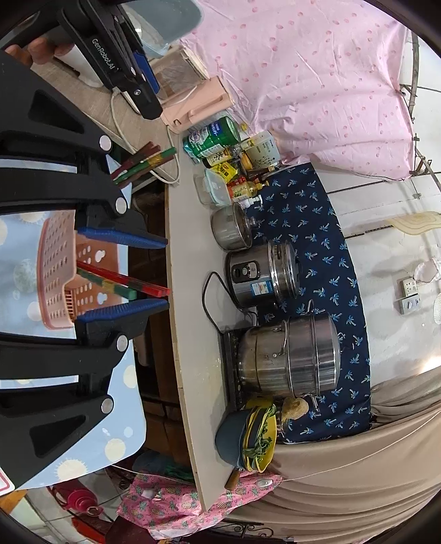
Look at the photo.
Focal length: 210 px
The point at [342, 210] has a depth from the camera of thirty-eight inches.
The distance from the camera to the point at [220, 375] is twenty-five inches.
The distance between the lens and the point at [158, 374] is twenty-five inches.
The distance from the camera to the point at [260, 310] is forty inches.
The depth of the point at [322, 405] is twenty-nine inches.
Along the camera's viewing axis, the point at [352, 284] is thirty-two inches out.
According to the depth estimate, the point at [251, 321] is thirty-nine inches from the camera.
